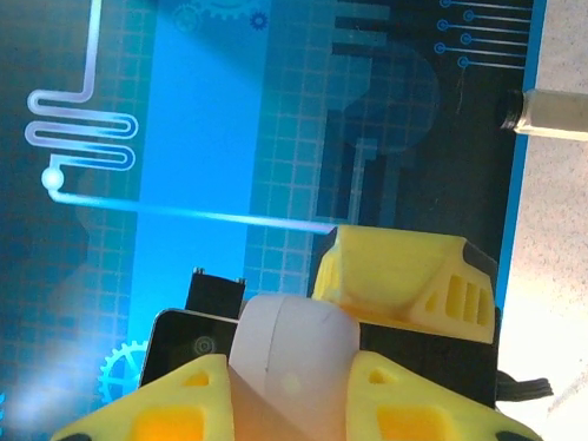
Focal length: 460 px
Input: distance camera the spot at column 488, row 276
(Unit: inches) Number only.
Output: 5.3
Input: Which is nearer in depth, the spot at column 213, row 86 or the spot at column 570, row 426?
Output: spot at column 570, row 426
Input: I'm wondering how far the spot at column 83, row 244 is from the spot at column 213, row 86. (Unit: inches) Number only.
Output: 14.0
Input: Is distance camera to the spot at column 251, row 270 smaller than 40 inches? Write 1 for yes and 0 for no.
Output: 1
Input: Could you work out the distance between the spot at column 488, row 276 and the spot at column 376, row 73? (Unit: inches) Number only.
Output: 26.3
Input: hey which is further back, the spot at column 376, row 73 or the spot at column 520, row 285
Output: spot at column 376, row 73
